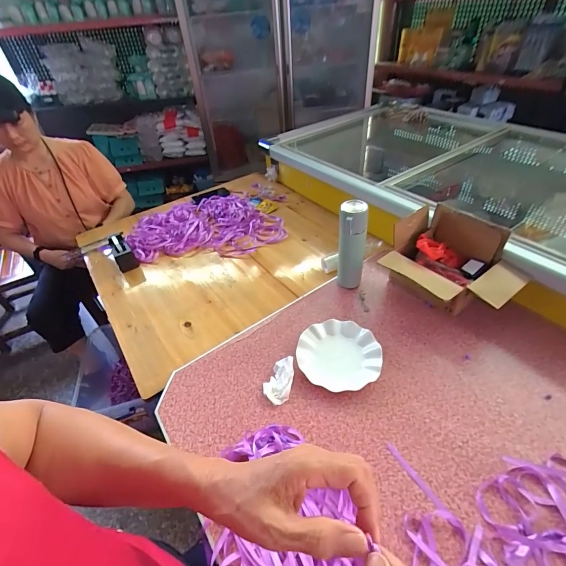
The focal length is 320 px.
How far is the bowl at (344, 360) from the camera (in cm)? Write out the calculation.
Edges: (295, 355), (382, 355)
True span ≈ 19.7 cm
Apparent span = 382 - 295 = 87 px
Depth = focal length * true span / apparent span = 320 * 19.7 / 87 = 72.5 cm
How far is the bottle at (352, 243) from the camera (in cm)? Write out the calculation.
Edges: (354, 199), (351, 289)
True span ≈ 23.3 cm
Apparent span = sqrt((354 - 351)^2 + (289 - 199)^2) = 90 px
Depth = focal length * true span / apparent span = 320 * 23.3 / 90 = 82.8 cm
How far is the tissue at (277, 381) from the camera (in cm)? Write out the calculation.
Edges: (288, 356), (276, 405)
True span ≈ 11.1 cm
Apparent span = sqrt((288 - 276)^2 + (405 - 356)^2) = 50 px
Depth = focal length * true span / apparent span = 320 * 11.1 / 50 = 71.0 cm
